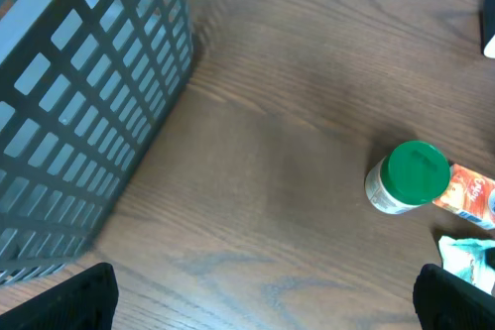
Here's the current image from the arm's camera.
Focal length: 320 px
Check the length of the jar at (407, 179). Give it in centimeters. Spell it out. Ten centimetres.
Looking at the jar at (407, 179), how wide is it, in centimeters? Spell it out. Six centimetres.
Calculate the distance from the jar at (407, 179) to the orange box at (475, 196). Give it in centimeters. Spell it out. Twelve centimetres.
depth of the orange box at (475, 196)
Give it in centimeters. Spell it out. Thirty-eight centimetres.
